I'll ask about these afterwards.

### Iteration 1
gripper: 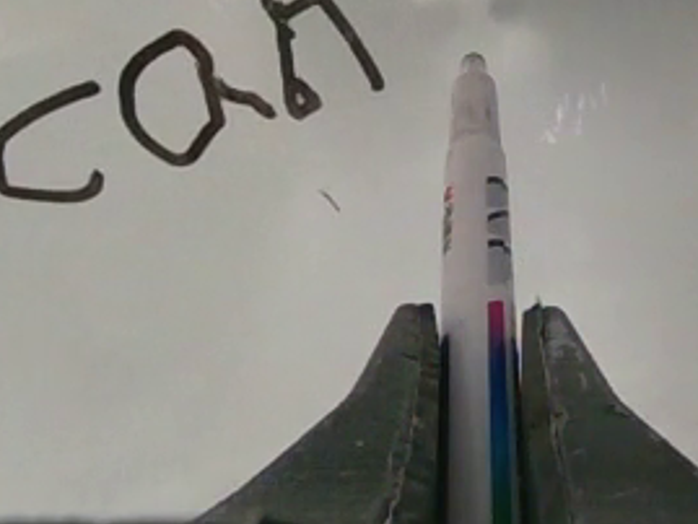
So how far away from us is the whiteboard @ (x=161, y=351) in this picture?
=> roughly 27.1 centimeters
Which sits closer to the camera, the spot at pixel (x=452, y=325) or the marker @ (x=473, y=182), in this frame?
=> the spot at pixel (x=452, y=325)
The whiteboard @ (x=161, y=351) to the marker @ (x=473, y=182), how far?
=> roughly 12.9 centimeters

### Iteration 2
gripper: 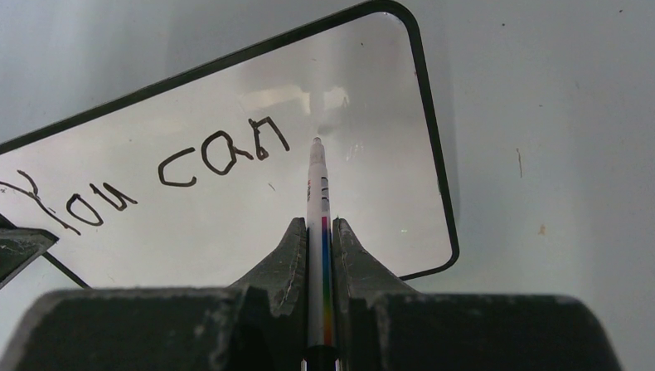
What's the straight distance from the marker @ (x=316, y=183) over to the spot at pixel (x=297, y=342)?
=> roughly 8.6 centimeters
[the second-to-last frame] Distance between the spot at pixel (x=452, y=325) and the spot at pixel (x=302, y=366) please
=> roughly 13.9 centimeters
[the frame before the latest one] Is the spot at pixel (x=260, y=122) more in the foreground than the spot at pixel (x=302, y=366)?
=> yes

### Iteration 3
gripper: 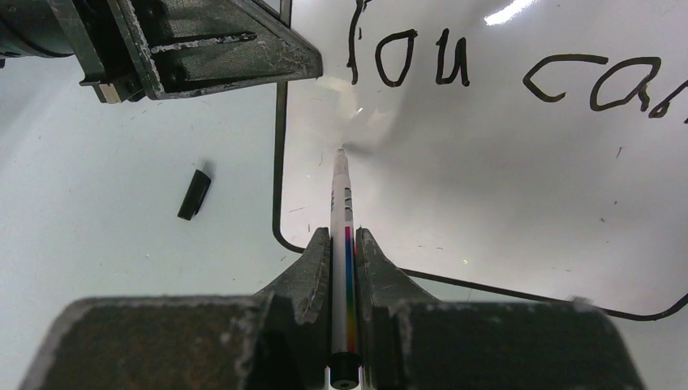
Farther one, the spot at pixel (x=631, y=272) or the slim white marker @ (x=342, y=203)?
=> the spot at pixel (x=631, y=272)
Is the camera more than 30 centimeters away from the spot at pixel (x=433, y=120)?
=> no
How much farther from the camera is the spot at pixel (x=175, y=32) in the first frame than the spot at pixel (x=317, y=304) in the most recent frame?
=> 14.3 centimeters
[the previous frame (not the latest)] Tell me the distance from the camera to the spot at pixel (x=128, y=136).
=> roughly 20.6 centimeters
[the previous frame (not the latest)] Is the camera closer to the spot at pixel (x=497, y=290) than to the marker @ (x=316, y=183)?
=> no
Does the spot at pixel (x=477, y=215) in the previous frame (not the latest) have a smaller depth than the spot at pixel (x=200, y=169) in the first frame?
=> no
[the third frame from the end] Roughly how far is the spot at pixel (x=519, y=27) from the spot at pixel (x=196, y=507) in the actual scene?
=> roughly 16.2 centimeters
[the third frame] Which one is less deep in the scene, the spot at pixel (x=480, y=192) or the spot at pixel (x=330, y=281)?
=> the spot at pixel (x=330, y=281)
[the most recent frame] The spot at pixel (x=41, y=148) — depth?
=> roughly 29.8 centimeters
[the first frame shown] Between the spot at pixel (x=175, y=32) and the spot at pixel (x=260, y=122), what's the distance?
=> roughly 2.5 centimeters
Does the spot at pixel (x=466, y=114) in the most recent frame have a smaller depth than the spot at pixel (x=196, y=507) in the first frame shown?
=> yes
